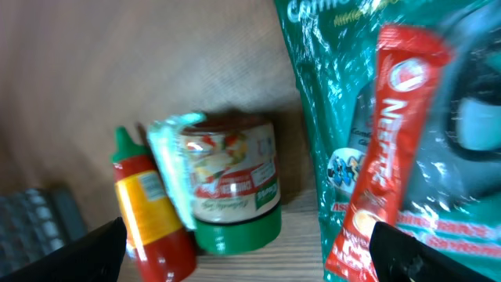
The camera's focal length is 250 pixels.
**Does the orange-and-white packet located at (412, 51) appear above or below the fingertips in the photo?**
The orange-and-white packet located at (412, 51) appears above the fingertips in the photo.

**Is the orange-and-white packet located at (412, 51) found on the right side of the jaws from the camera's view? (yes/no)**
yes

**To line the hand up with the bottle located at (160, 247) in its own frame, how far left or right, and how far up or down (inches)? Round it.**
Go 3 inches to the left and 5 inches down.

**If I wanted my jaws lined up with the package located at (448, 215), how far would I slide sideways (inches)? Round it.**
Approximately 4 inches to the right.

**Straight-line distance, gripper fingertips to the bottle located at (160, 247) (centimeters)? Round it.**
It's 20 centimeters.

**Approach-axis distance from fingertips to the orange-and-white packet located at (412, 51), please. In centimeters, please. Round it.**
5 centimeters along the approach axis.

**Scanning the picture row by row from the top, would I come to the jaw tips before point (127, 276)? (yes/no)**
Yes.

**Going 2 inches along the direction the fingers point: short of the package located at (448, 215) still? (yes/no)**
no

